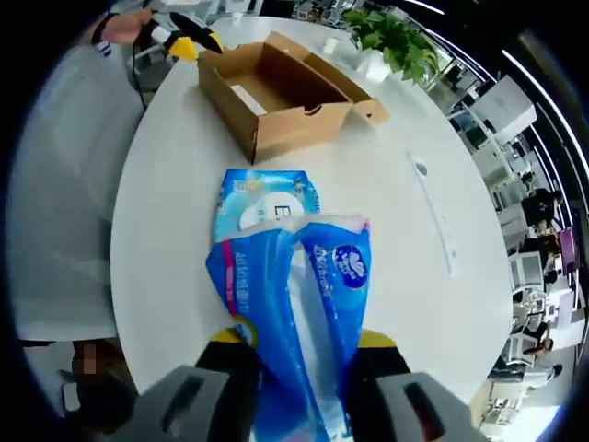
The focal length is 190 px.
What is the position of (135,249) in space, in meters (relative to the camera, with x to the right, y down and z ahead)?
(-0.209, 0.015, 0.175)

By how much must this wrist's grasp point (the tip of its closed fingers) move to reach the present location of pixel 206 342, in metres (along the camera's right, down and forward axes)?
(-0.119, 0.062, 0.046)

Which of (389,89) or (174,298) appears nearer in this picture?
(174,298)

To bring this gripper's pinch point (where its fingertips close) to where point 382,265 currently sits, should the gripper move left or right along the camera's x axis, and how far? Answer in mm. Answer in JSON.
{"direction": "right", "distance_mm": 106}

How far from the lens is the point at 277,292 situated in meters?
0.075

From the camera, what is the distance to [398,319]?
0.250 m

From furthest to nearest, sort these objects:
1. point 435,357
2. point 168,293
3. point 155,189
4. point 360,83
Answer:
1. point 360,83
2. point 435,357
3. point 155,189
4. point 168,293

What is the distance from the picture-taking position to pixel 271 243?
8.6 cm

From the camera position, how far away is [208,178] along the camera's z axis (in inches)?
9.13

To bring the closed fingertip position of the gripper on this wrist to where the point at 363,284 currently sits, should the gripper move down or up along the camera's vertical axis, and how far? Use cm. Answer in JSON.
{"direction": "up", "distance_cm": 3.4}

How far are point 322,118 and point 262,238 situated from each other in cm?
23.0

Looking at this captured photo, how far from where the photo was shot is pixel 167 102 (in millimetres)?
250

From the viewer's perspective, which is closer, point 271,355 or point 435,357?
point 271,355

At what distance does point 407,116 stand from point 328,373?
2.228ft

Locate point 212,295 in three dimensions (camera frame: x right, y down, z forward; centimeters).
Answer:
(-10.1, 6.5, 19.3)

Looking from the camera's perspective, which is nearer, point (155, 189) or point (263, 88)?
point (155, 189)

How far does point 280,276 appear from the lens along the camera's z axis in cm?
7.9

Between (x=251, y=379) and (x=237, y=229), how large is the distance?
14.6 cm

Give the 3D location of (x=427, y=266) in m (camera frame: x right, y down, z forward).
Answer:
(0.225, 0.054, 0.296)

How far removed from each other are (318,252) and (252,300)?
0.035 meters

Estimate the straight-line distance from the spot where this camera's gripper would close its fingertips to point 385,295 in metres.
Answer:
0.169

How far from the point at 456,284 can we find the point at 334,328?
40.1cm

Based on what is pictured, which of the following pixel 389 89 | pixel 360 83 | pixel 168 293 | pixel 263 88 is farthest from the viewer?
pixel 389 89

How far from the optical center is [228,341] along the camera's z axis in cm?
7.7

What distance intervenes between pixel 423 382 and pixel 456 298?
0.391 meters

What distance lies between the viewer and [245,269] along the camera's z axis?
0.082 meters

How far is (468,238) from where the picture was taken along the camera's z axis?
37.6 cm
